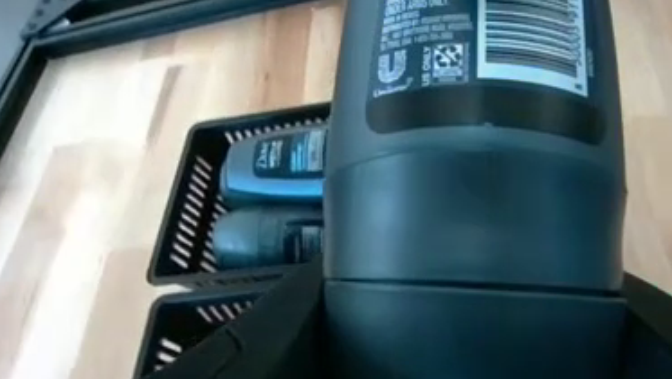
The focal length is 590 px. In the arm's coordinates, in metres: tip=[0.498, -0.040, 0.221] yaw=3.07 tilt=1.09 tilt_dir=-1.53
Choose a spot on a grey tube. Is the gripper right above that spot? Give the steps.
Grey tube: at (474, 174)
Going straight down, the gripper lands at: (457, 281)
Offset right in the image: about 0.007 m
Offset up in the image: about -0.013 m (measured parallel to the ground, though from here the point appears above the landing spot)
Image right, in the arm's axes = (cos(yaw), sin(yaw)) = (cos(3.07), sin(3.07)) = (-0.997, 0.072)
Image up, in the arm's axes = (-sin(yaw), cos(yaw)) = (-0.072, -0.997)
Move = offset right * image right + offset up * image up = 0.007 * (-0.997, 0.072) + (-0.013) * (-0.072, -0.997) = (-0.006, 0.013) m
Goal = tip + move = (0.498, -0.040) + (-0.006, 0.013) = (0.492, -0.027) m
Length of the move = sqrt((-0.006)^2 + 0.013^2) = 0.014 m
Lined up (within 0.02 m)? 0.014 < 0.02, so yes
